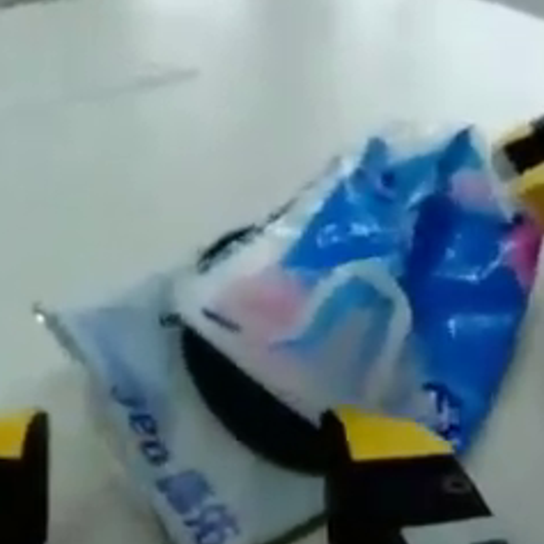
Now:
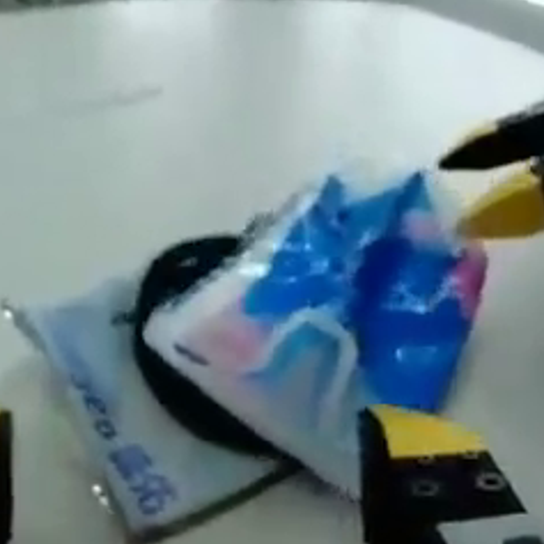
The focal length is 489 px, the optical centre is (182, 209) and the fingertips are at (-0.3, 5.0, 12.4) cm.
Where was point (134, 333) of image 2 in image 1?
[183, 336]
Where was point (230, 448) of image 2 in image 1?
[295, 469]
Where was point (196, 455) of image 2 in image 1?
[258, 478]
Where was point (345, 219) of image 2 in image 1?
[390, 181]
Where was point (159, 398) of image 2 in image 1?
[215, 412]
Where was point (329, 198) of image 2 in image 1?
[372, 161]
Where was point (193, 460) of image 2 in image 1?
[256, 484]
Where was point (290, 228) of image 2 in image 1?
[330, 190]
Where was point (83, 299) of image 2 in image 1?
[125, 298]
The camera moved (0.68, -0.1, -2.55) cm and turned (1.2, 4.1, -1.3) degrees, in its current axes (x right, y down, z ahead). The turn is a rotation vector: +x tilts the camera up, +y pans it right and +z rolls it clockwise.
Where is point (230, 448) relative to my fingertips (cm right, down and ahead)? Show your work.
Same point in image 1: (295, 469)
Lens distortion: too large to triangulate
Depth by eye ≈ 16.1 cm
Right of the camera ≈ 1.7 cm
Down from the camera ≈ 8.7 cm
Offset = (right, down, depth) - fingertips = (1.7, 8.7, 16.1) - (-0.3, 5.0, 12.4) = (2.0, 3.7, 3.7) cm
Between the fingers? no
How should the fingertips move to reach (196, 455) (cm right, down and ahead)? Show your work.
Same point in image 1: (258, 478)
Lens distortion: too large to triangulate
Depth by eye ≈ 15.7 cm
Right of the camera ≈ 0.5 cm
Down from the camera ≈ 8.7 cm
Offset = (right, down, depth) - fingertips = (0.5, 8.7, 15.7) - (-0.3, 5.0, 12.4) = (0.8, 3.7, 3.3) cm
Between the fingers? no
